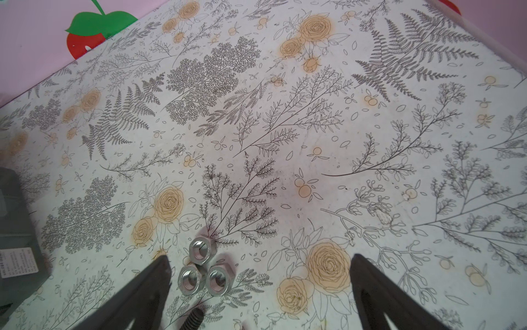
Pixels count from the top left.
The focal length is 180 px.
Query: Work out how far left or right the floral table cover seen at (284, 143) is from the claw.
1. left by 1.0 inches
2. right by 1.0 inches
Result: 2
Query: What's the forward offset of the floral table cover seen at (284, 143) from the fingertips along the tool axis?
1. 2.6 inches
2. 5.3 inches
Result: 2
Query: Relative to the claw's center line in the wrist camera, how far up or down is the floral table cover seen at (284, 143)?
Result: up by 0.4 inches
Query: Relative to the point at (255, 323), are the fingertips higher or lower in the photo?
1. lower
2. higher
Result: 2
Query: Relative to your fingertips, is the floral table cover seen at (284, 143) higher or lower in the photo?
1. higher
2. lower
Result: 1
